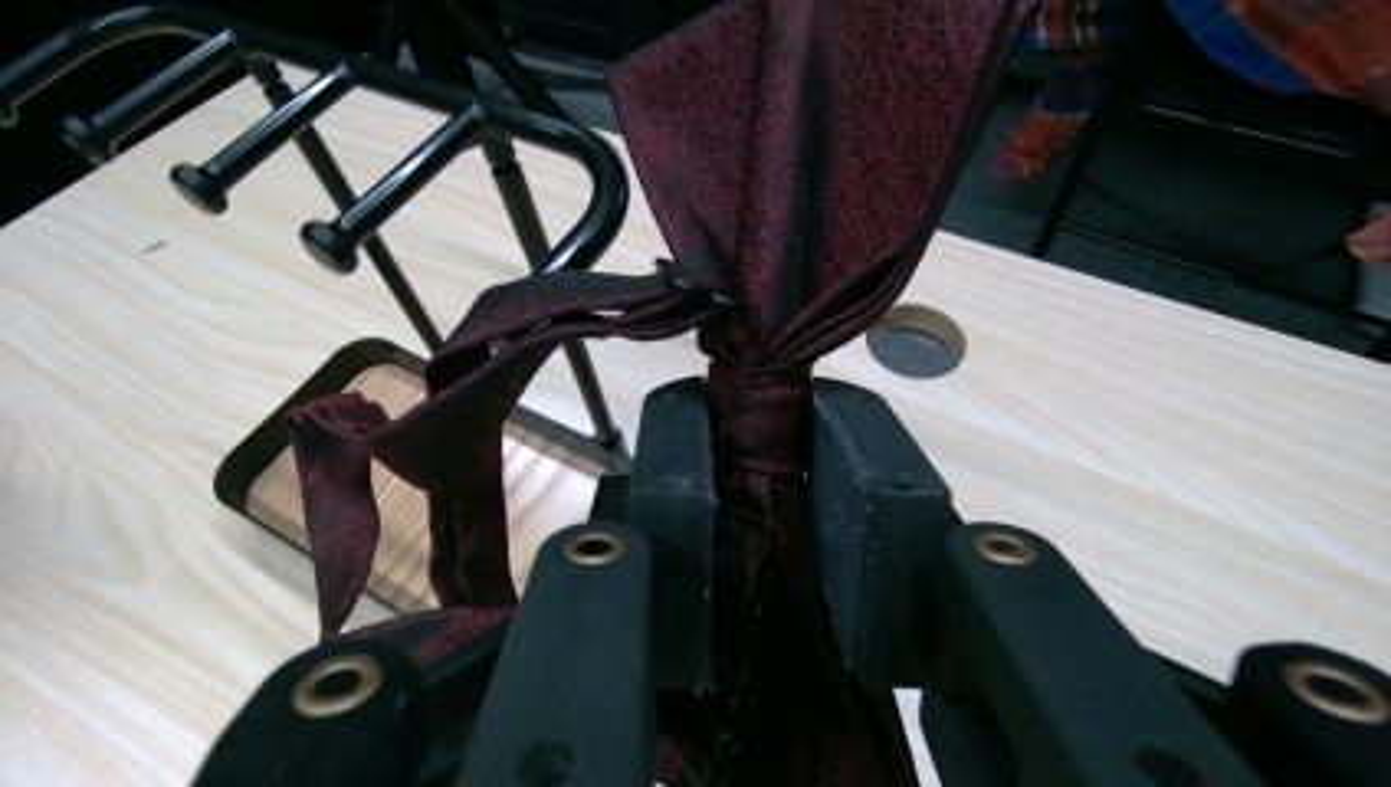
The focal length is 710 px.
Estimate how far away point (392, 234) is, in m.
0.434
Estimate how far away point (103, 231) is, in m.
0.452
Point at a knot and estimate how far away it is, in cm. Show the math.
Location: (759, 395)
Edges: (761, 368), (761, 470)
Apparent size = 470 - 368 = 102 px
Actual size: about 1.4 cm
Depth = focal length * actual size / apparent size = 710 * 1.4 / 102 = 9.7 cm
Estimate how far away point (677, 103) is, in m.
0.097
